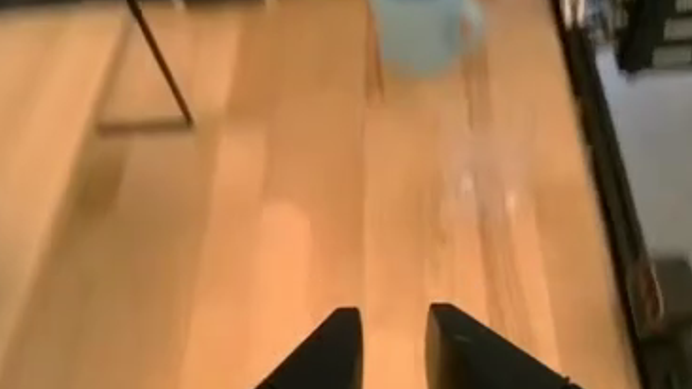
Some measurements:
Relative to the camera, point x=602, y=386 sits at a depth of seventeen inches.
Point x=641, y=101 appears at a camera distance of sixty-two inches.
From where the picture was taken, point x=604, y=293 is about nineteen inches away.
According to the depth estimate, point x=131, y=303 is twenty inches from the camera.
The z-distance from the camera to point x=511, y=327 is eighteen inches.
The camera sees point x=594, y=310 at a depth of eighteen inches.
